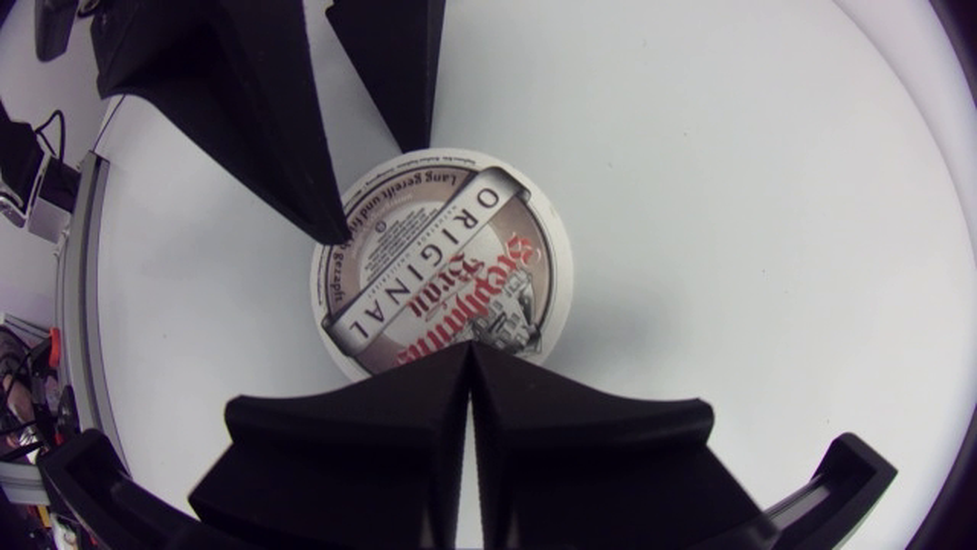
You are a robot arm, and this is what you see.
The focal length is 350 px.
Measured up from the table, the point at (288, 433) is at 72 mm.
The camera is 119 mm above the table.
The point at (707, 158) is 0 mm above the table.
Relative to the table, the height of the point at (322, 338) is 0 mm.
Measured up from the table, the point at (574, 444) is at 64 mm.
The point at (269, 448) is 72 mm above the table.
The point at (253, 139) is 77 mm above the table.
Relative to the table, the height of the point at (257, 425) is 74 mm.
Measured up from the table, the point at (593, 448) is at 64 mm.
